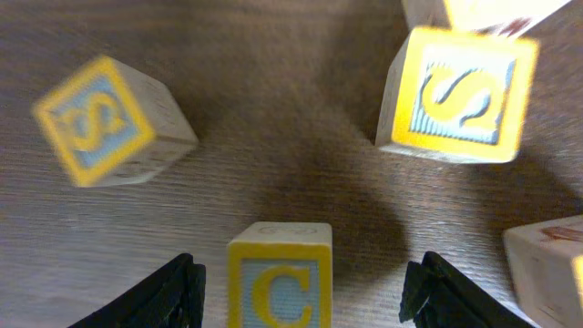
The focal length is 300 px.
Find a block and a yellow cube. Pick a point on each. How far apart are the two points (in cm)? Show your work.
Block: pixel (116, 128), depth: about 9.4 cm
Yellow cube: pixel (498, 17), depth: about 8.3 cm
Offset across the image: about 11.9 cm
Depth offset = 9.4 - 8.3 = 1.1 cm
Straight-line distance = sqrt(offset across the image^2 + depth offset^2) = sqrt(11.9^2 + 1.1^2) = 12.0 cm
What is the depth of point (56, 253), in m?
0.133
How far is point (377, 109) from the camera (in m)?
0.115
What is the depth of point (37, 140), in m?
0.136
